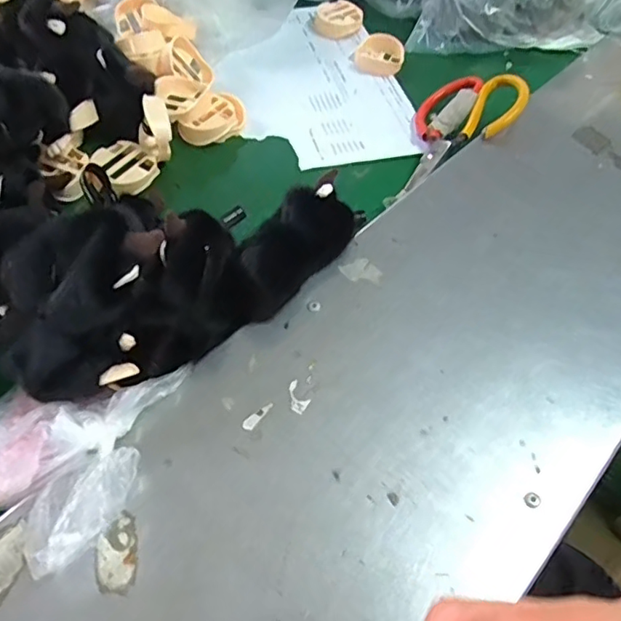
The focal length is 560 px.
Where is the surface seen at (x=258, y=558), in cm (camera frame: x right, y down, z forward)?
(-2.9, 13.9, 31.3)

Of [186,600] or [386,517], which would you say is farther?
[386,517]

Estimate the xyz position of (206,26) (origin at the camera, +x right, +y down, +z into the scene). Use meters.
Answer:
(-0.116, -0.317, 0.626)

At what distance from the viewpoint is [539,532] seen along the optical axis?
1.075 ft

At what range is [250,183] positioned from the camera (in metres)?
0.514

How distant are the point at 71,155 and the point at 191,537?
13.77 inches

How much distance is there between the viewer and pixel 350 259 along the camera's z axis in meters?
0.439

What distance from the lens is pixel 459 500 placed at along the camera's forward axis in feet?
1.107

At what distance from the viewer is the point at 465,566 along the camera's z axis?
31.5 centimetres

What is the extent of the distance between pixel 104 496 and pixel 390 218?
297mm

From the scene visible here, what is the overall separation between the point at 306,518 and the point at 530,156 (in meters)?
0.383

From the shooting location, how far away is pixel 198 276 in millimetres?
357

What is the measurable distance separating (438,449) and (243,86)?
1.443ft

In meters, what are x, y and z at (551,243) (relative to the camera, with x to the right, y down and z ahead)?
(0.199, -0.055, 0.462)

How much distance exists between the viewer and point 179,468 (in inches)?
13.30

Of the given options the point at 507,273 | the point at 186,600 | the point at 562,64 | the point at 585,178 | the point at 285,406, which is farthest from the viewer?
the point at 562,64

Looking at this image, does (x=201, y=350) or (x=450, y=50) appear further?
(x=450, y=50)

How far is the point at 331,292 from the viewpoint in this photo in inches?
16.53

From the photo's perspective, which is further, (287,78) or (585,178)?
(287,78)

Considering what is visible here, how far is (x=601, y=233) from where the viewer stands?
18.58 inches

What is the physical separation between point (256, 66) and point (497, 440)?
477mm

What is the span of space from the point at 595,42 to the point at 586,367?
48.4 centimetres

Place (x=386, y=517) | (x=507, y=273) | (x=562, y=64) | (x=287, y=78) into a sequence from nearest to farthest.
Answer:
(x=386, y=517)
(x=507, y=273)
(x=287, y=78)
(x=562, y=64)
